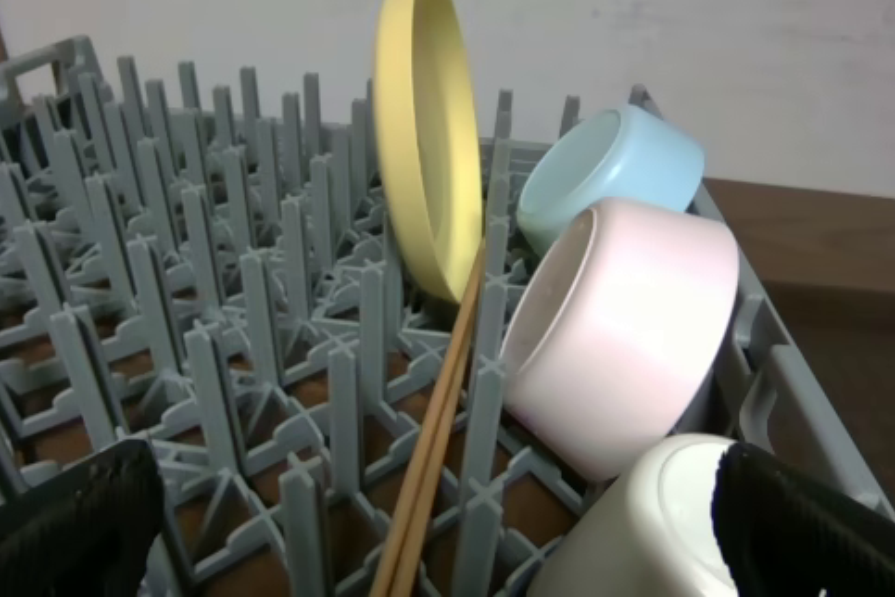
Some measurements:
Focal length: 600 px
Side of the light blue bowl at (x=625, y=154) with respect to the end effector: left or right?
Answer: From the hand's current position, the light blue bowl at (x=625, y=154) is to the right.
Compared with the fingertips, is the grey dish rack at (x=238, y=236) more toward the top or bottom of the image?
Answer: The grey dish rack at (x=238, y=236) is closer to the top edge than the fingertips.
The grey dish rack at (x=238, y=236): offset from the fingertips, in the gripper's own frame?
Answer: Using the gripper's own axes, the move from the fingertips to the grey dish rack at (x=238, y=236) is 132 mm to the left, 92 mm down and 307 mm forward.
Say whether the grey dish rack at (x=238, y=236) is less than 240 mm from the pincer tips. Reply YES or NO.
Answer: NO
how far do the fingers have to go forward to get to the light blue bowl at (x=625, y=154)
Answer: Ignoring sideways offset, the light blue bowl at (x=625, y=154) is ahead of the fingertips along the gripper's axis by 241 mm.
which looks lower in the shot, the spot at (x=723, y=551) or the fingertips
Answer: In the shot, the spot at (x=723, y=551) appears lower than the fingertips.
